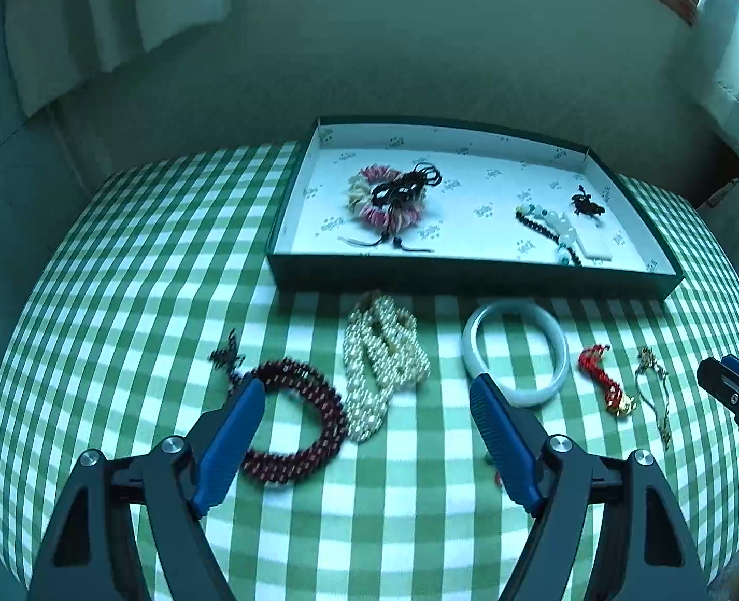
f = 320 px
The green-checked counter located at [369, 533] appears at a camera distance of 11.8 cm.
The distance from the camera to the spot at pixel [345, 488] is 13.2 cm.
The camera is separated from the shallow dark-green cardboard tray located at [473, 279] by 18.4 cm.
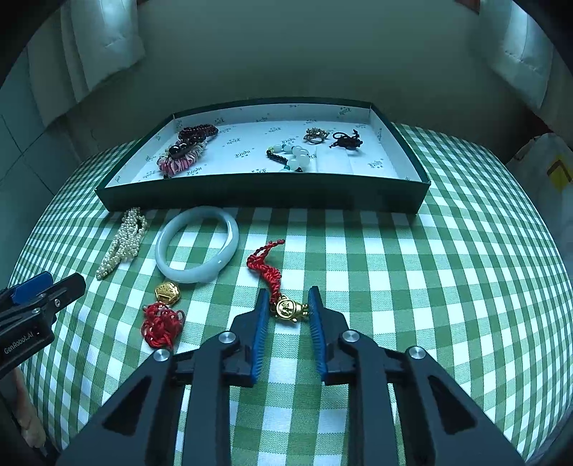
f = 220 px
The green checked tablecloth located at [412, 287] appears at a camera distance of 13.0 cm.
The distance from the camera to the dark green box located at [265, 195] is 17.0 cm.
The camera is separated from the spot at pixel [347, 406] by 8.9 cm.
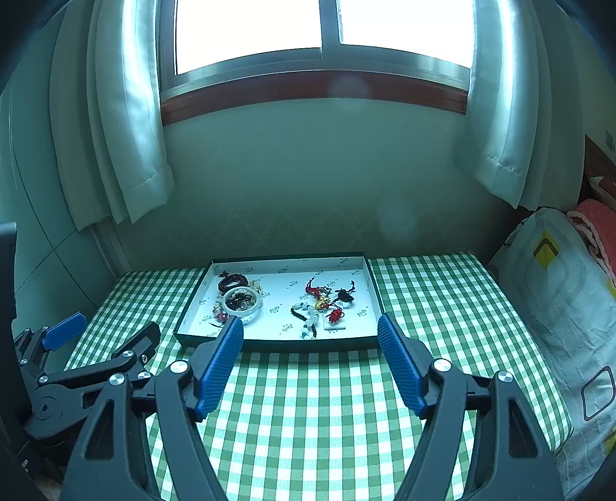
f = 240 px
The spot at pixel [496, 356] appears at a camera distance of 27.2 cm.
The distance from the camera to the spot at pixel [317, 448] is 21.0 cm.
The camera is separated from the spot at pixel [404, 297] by 41.0 cm.
